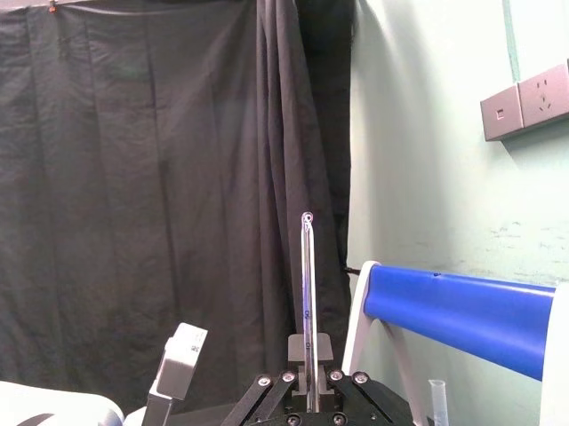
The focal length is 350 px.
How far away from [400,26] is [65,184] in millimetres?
1146

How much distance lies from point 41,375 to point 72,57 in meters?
1.03

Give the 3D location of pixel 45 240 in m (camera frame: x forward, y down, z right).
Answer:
(1.115, 0.069, -0.779)

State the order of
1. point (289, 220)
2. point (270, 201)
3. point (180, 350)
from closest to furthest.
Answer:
point (180, 350)
point (289, 220)
point (270, 201)

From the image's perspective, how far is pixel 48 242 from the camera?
111.5cm

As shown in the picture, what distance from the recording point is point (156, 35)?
1.17 meters

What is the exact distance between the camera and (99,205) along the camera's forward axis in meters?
1.13

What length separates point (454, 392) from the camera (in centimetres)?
87.6

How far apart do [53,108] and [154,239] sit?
1.776 ft

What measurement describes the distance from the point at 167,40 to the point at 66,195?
2.021 ft

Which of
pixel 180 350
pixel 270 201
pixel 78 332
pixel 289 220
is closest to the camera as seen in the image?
pixel 180 350

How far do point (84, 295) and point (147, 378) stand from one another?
335 millimetres

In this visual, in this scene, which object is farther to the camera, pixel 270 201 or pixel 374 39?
pixel 374 39

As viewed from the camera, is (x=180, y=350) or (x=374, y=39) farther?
(x=374, y=39)

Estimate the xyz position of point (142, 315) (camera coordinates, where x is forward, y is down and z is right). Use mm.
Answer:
(1127, 314, -470)

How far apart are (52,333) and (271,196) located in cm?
82.8

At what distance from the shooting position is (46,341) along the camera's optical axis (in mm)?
1102

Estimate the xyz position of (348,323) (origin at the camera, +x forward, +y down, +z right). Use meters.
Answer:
(0.913, 0.274, 0.157)

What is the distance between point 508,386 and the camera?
72.7cm

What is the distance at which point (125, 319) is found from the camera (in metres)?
1.12

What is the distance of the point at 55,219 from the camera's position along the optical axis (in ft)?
3.67

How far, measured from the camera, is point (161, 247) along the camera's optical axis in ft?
3.74
